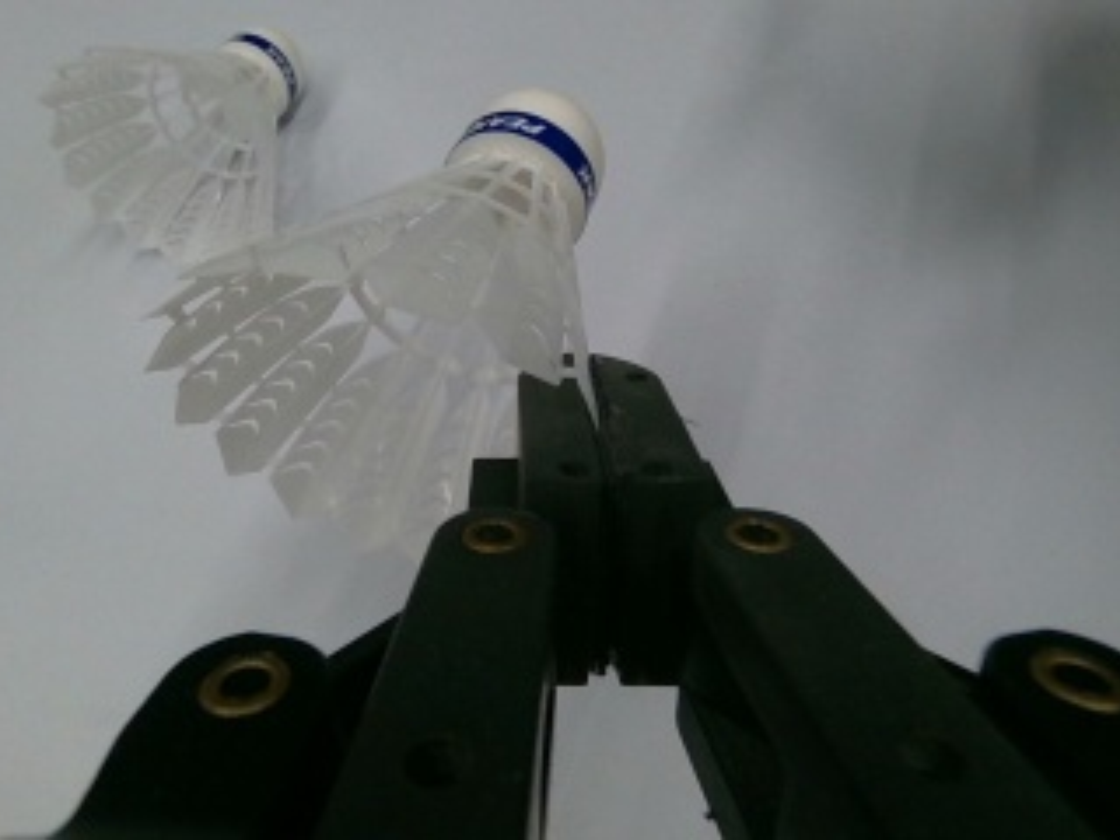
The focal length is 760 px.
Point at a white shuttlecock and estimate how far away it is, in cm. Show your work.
Position in the image: (169, 117)
Edges: (66, 167), (274, 139)
Apparent size = sqrt((274 - 66)^2 + (167 - 139)^2) = 210 px
Actual size ≈ 6.0 cm
Depth = focal length * actual size / apparent size = 760 * 6.0 / 210 = 21.7 cm
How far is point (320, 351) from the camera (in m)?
0.114
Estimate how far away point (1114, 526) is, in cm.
16.7
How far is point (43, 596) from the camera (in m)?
0.184
